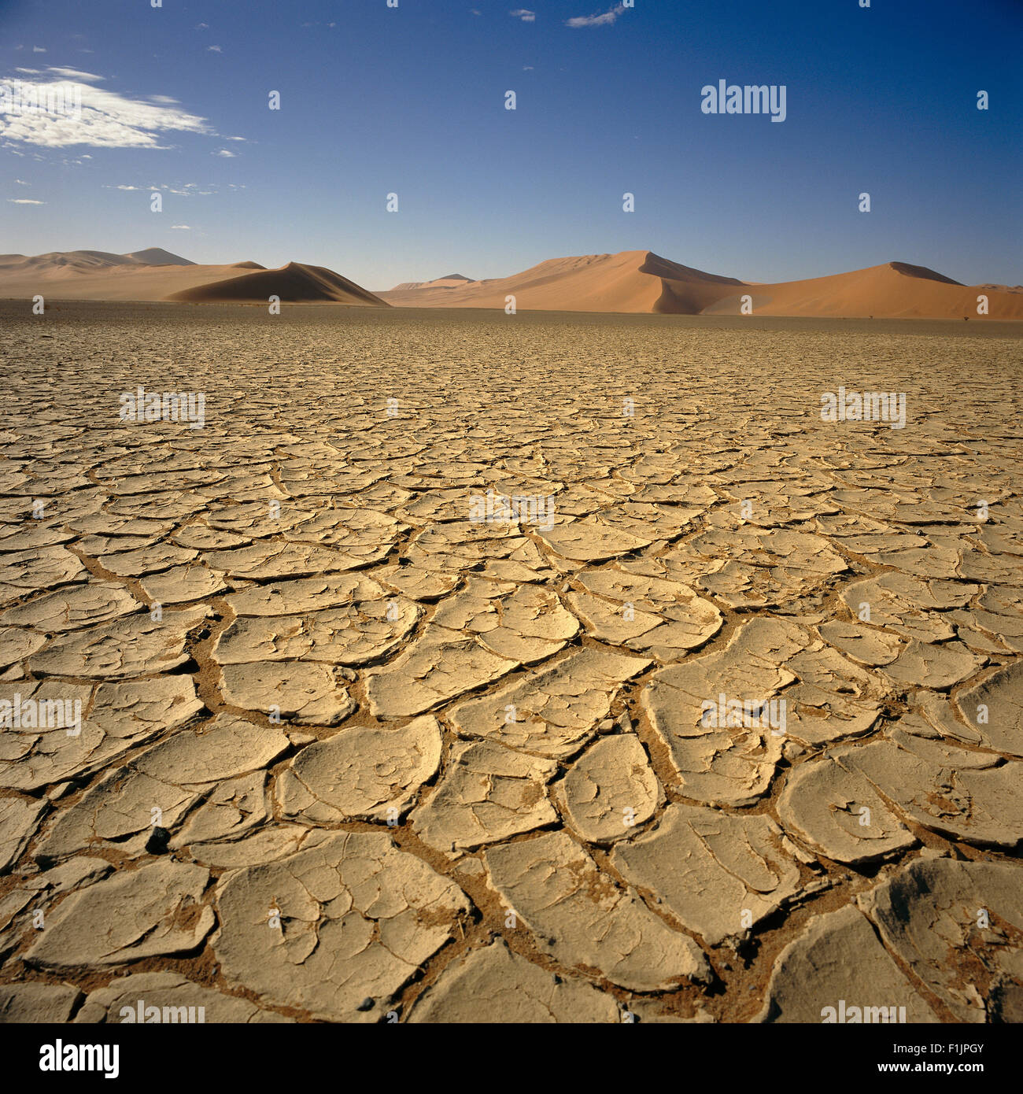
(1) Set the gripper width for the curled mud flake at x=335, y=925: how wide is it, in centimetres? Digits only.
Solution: 28.0
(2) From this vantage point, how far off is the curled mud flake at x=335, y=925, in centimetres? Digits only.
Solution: 82.5
